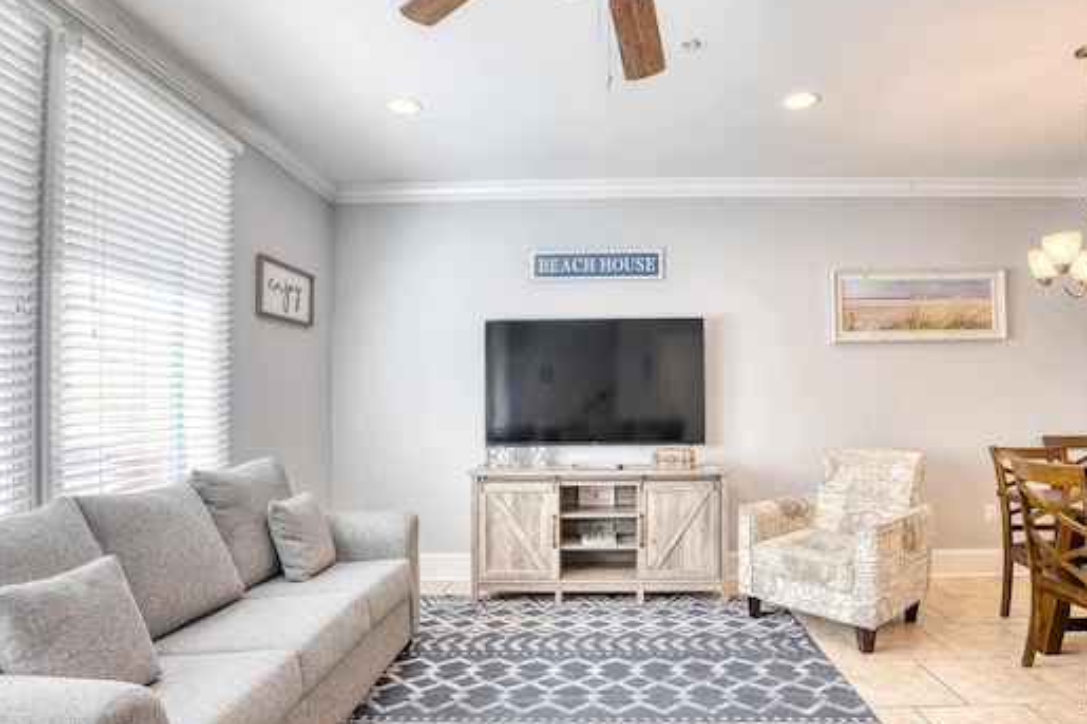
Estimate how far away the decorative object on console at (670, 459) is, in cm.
385.9
